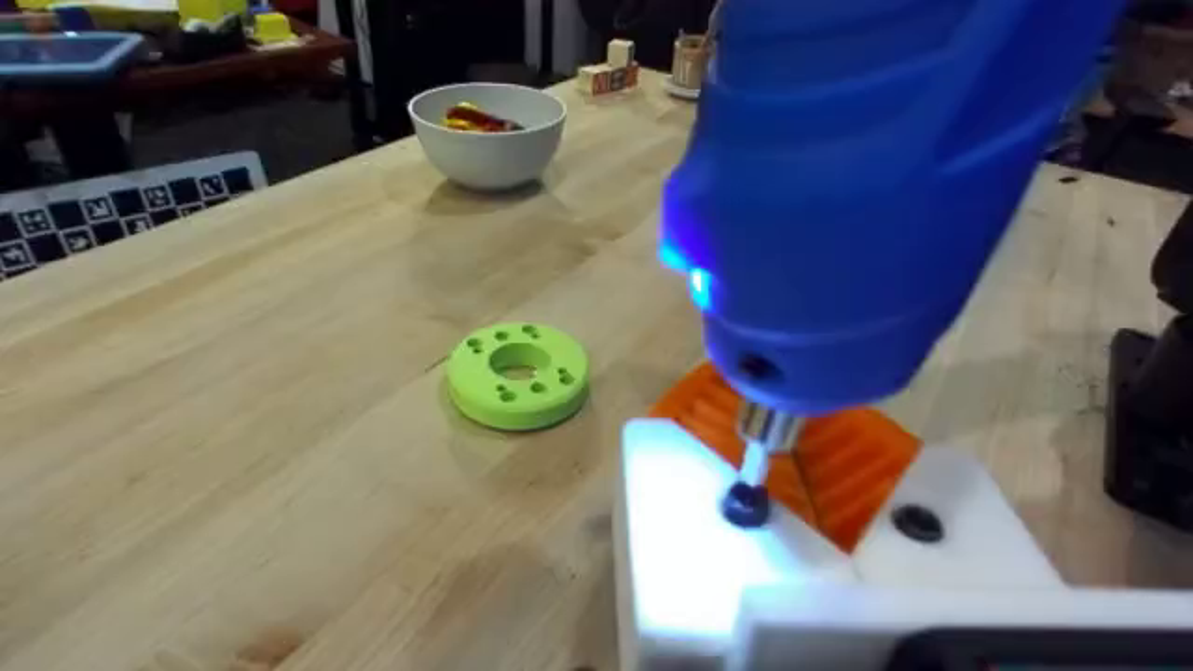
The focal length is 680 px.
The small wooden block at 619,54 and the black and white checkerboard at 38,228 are 1.135 meters apart.
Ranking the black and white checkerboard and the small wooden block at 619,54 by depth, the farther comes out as the black and white checkerboard.
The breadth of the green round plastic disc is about 0.084 meters.
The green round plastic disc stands 0.022 meters high.
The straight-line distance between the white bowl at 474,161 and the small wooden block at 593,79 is 0.391 meters.
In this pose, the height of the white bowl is 0.074 meters.
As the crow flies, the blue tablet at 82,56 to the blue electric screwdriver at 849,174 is 1.537 meters.
